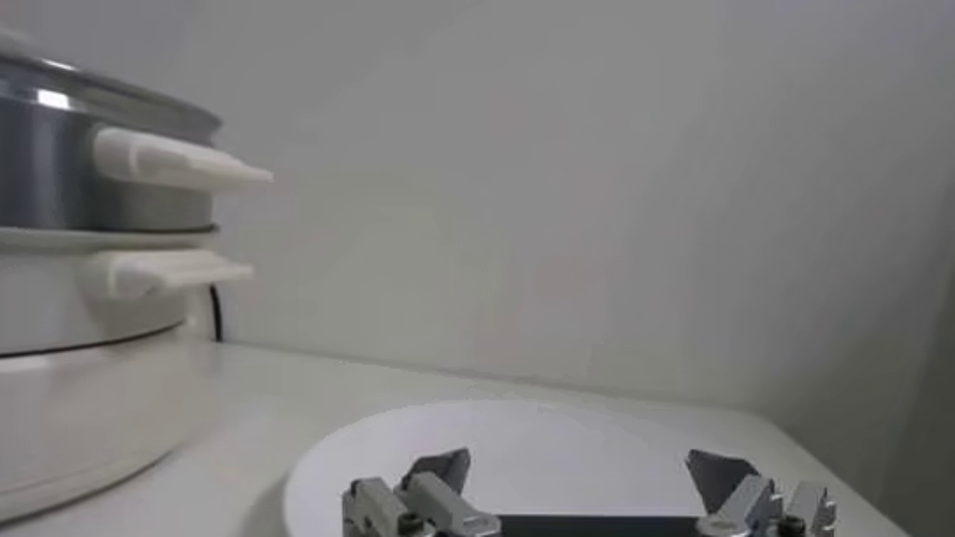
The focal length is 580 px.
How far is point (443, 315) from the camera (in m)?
0.65
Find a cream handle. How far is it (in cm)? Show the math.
Pixel: (139, 158)
Edge pixels: (178, 186), (186, 143)
Apparent span = √((186 − 178)² + (186 − 143)²) = 44 px
Real span ≈ 2.3 cm
Distance from the camera = focal length × real span / apparent span = 580 × 2.3 / 44 = 30.3 cm
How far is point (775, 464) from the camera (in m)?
0.52
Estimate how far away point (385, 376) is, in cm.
62.0
